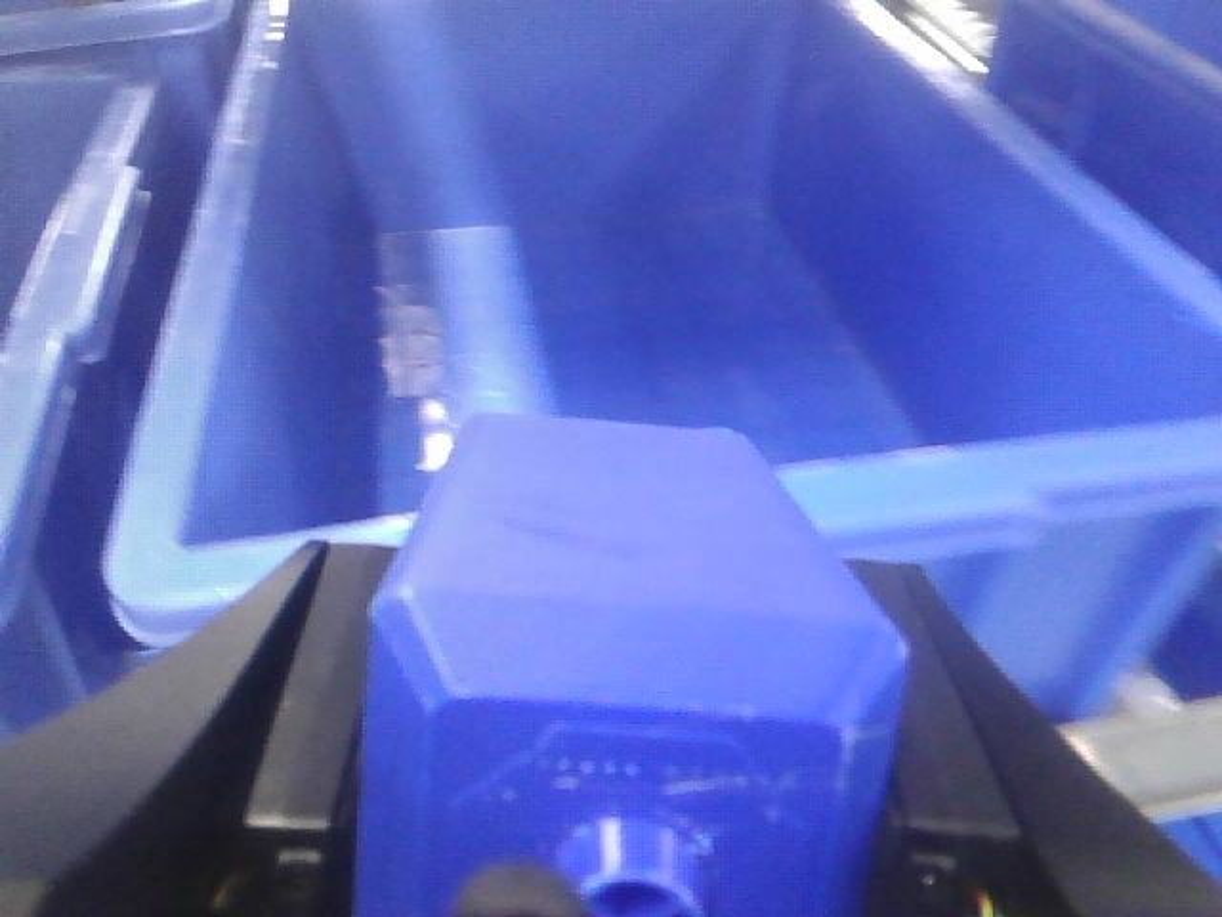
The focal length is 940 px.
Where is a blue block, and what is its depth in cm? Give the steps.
Pixel: (634, 677)
Opposite edges: (371, 661), (900, 696)
Span in pixels = √((900 - 371)² + (696 - 661)²) = 530 px
True span ≈ 4.1 cm
Distance = focal length · true span / span in pixels = 940 · 4.1 / 530 = 7.3 cm
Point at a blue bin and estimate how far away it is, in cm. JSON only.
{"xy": [749, 218], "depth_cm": 70.1}
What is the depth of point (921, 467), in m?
0.268
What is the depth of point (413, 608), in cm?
7.3
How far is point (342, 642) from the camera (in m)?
0.096
